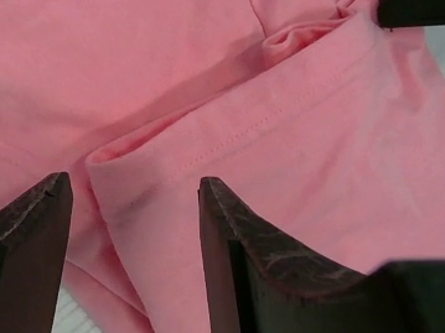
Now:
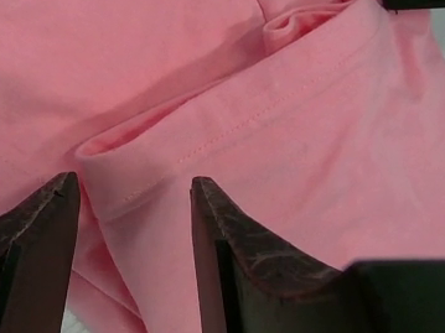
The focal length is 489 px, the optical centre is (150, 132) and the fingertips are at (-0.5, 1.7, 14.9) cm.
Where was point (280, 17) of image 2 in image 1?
[279, 33]
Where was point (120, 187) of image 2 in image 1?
[127, 192]
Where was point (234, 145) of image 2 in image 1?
[234, 153]
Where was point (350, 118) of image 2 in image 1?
[347, 128]
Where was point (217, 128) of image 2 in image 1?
[217, 137]
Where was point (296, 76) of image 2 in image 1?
[293, 88]
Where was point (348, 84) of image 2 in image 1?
[345, 96]
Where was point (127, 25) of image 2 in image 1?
[134, 42]
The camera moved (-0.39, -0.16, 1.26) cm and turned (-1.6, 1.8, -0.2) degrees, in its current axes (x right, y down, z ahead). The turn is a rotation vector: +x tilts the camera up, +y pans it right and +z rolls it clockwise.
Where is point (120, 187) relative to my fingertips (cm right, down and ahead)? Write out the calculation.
In image 1: (127, 192)
Lens distortion: small
Without the rotation = (127, 192) rotated by (1.6, -1.8, 0.2) degrees = (111, 178)
Shift in x = 111 - 120 = -9 px, too small to triangulate
Estimated depth ~ 15.8 cm
Right of the camera = (x - centre x) * depth / focal length = (120 - 150) * 15.8 / 489 = -1.0 cm
Down from the camera = (y - centre y) * depth / focal length = (187 - 132) * 15.8 / 489 = 1.8 cm
Offset = (right, down, depth) - fingertips = (-1.0, 1.8, 15.8) - (-0.5, 1.7, 14.9) = (-0.5, 0.1, 0.9) cm
Is that point where the fingertips would close? yes
